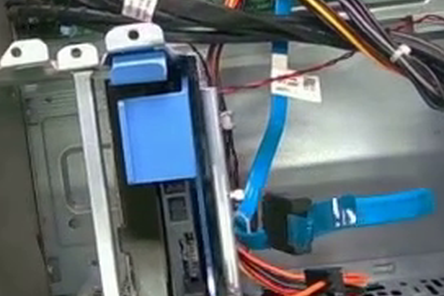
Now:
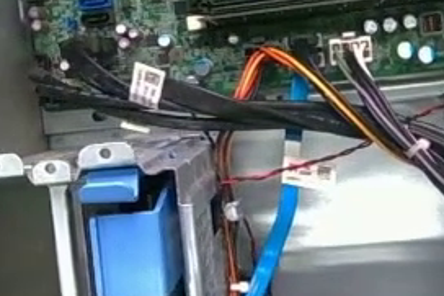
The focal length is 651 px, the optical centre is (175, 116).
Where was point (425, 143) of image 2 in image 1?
[406, 48]
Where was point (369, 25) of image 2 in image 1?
out of view
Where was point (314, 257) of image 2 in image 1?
[293, 177]
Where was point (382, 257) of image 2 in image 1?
[353, 175]
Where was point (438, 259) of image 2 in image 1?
[406, 173]
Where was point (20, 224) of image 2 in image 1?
[4, 151]
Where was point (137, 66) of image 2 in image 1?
out of view
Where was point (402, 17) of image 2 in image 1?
out of view
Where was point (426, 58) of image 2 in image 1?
out of view
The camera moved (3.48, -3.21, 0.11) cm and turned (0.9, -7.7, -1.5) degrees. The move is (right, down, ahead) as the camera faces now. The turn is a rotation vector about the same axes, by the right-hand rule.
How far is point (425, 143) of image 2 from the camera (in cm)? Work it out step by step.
Match in image 1: (406, 48)
Lens distortion: small
Without the rotation = (406, 48) rotated by (-0.9, 7.7, 1.5) degrees = (511, 62)
Shift in x = 511 - 425 = 86 px
Pixels from centre = 511 - 175 = 336 px
Depth = (focal length * move right - pixels from centre * move ahead) / shift = (651 * 3.48 - 336 * 0.11) / 86 = (2265.48 - 36.96) / 86 = 2228.52 / 86 = 25.9 cm
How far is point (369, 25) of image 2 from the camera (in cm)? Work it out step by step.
Match in image 1: out of view, so can't triangulate
Estimated depth: about 30.2 cm
